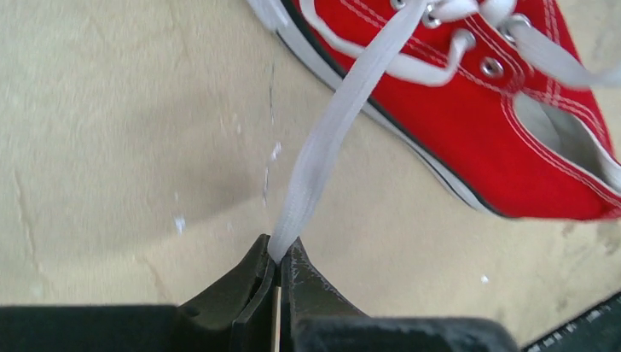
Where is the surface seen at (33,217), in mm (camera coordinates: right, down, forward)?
(-110, 16, 141)

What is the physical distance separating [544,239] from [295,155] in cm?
21.0

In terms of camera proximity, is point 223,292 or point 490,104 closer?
point 223,292

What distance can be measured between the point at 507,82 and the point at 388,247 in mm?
110

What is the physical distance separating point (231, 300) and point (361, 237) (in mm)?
135

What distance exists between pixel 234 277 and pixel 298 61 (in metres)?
0.101

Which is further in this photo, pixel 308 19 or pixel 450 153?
pixel 450 153

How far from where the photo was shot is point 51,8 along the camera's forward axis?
0.122 metres

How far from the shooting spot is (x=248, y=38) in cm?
14.9

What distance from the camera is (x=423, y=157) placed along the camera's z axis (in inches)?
7.71

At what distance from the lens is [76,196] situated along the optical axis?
0.474 feet

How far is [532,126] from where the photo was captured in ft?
0.528

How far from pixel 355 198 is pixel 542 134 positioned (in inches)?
3.55

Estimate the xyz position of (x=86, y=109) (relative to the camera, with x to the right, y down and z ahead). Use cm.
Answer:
(-8.5, -2.5, 13.6)

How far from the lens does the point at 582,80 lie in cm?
13.0

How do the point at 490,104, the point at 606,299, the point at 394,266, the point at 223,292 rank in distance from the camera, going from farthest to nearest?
the point at 606,299, the point at 394,266, the point at 490,104, the point at 223,292

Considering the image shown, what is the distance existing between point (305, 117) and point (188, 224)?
72 millimetres

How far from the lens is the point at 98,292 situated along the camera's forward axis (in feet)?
0.527

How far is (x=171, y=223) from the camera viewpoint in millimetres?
163

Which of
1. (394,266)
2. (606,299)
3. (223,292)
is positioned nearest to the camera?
(223,292)

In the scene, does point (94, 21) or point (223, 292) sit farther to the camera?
point (94, 21)

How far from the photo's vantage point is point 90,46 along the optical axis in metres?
0.130

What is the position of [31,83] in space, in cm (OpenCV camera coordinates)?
(-9.9, -3.3, 12.7)
